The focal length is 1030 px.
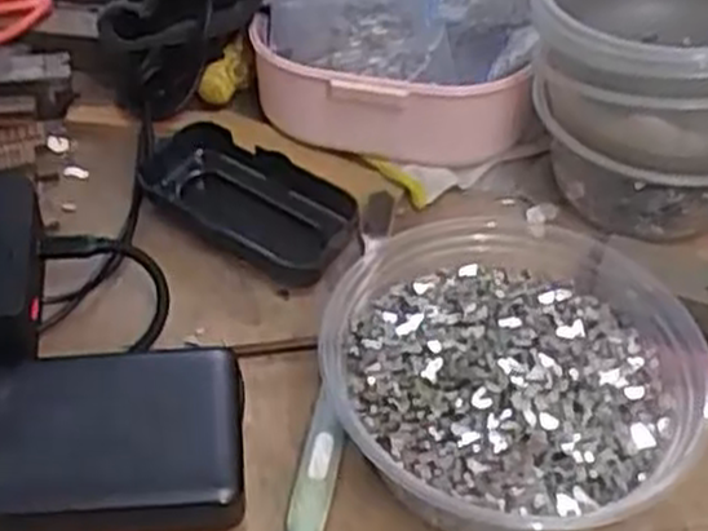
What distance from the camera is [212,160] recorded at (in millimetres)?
522

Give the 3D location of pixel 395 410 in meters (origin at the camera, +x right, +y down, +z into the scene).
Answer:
(0.014, 0.051, 0.368)

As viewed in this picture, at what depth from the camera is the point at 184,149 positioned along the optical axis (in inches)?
20.57

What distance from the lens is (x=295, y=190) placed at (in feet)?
1.65

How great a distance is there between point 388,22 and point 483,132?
0.08 metres

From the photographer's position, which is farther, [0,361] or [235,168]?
[235,168]

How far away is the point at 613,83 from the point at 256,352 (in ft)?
0.61

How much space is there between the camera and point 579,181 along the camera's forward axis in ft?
1.66

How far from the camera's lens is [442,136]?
0.52 m

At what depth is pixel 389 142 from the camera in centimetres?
52.4

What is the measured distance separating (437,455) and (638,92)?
0.18 m

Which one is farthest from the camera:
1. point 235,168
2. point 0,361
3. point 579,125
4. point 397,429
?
point 235,168

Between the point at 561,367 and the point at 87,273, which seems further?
the point at 87,273

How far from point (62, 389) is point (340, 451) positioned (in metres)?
0.11

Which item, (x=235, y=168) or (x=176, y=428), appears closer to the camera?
(x=176, y=428)

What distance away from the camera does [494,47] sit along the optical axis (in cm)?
55.4

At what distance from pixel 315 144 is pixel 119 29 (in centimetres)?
12.8

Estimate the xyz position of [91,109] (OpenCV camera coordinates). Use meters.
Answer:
(-0.148, -0.088, 0.565)

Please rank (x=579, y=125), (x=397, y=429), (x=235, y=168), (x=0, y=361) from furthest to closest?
(x=235, y=168)
(x=579, y=125)
(x=0, y=361)
(x=397, y=429)

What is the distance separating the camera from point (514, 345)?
386 millimetres

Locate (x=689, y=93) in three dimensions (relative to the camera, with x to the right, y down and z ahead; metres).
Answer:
(0.135, -0.070, 0.428)

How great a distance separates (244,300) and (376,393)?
0.12 metres

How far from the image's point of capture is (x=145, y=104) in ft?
1.78
